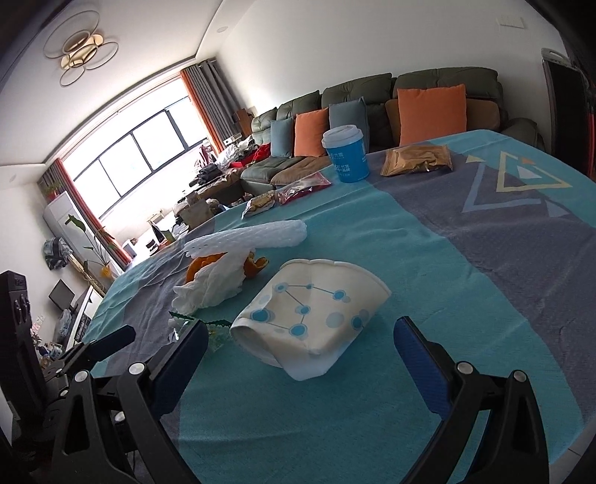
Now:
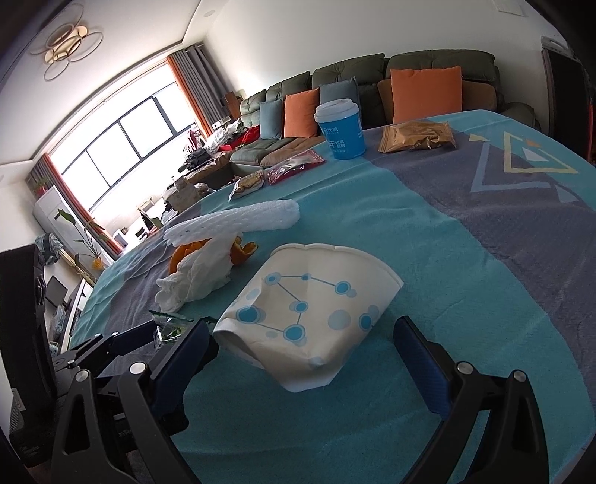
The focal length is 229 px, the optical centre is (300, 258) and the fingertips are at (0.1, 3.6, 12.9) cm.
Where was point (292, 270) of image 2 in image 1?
[298, 280]
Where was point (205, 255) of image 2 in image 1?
[221, 267]
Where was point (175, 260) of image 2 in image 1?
[192, 270]
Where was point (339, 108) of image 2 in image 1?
[345, 135]
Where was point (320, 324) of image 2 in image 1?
[319, 323]
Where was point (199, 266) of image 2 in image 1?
[216, 275]
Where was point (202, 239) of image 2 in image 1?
[218, 253]
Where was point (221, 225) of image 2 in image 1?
[236, 241]
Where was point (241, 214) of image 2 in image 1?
[255, 232]
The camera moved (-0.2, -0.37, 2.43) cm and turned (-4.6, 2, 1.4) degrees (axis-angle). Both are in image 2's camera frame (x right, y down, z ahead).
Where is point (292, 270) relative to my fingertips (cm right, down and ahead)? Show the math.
Match in image 1: (298, 280)
Lens distortion: small
With the camera's turn undone = (298, 280) rotated by (4.6, -2, -1.4) degrees = (290, 262)
Parallax in y = 262 - 270 = -8 px, too small to triangulate
Depth ≈ 12.4 cm
Right of the camera = (x - centre x) × depth / focal length = (292 - 300) × 12.4 / 229 = -0.4 cm
Down from the camera = (y - centre y) × depth / focal length = (270 - 258) × 12.4 / 229 = 0.6 cm
From the fingertips = (right, down, depth) - fingertips = (-0.4, 0.6, 12.4) - (0.1, 3.6, 12.9) = (-0.5, -3.0, -0.5) cm
Would closing now pinch that exact spot? no
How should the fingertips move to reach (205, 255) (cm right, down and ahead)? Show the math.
Match in image 1: (221, 267)
Lens distortion: small
With the camera's turn undone = (221, 267) rotated by (4.6, -2, -1.4) degrees = (212, 251)
Parallax in x = 212 - 205 = 7 px, too small to triangulate
Depth ≈ 17.6 cm
Right of the camera ≈ -7.8 cm
Down from the camera ≈ -0.2 cm
From the fingertips = (right, down, depth) - fingertips = (-7.8, -0.2, 17.6) - (0.1, 3.6, 12.9) = (-7.9, -3.8, 4.7) cm
Would closing now pinch that exact spot? no
